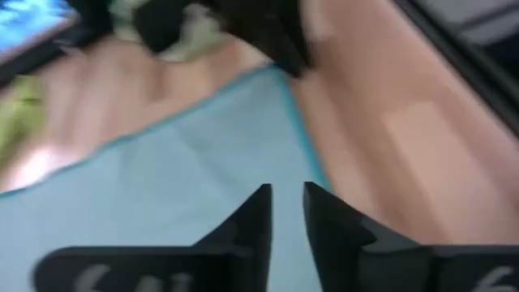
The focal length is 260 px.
Is the blue cloth at <160, 186> on the left or right of the gripper as seen in the photo? Answer in a sentence. Answer: In the photo, the blue cloth at <160, 186> is found to the left of the gripper.
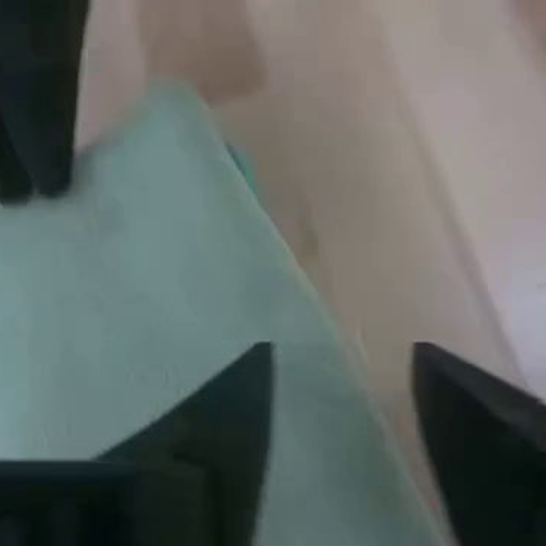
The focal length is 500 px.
Is the pale sage green microfiber towel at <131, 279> on the left or right of the gripper as seen in the photo? Answer in a sentence. Answer: In the photo, the pale sage green microfiber towel is found to the left of the gripper.
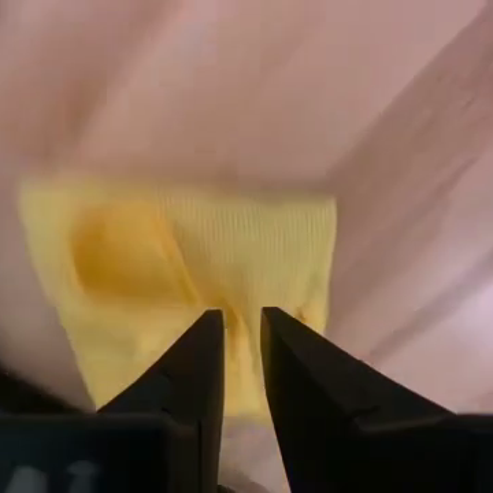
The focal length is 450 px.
Is the yellow cloth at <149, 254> on the left or right of the gripper as seen in the photo? Answer in a sentence. Answer: In the photo, the yellow cloth is found to the left of the gripper.
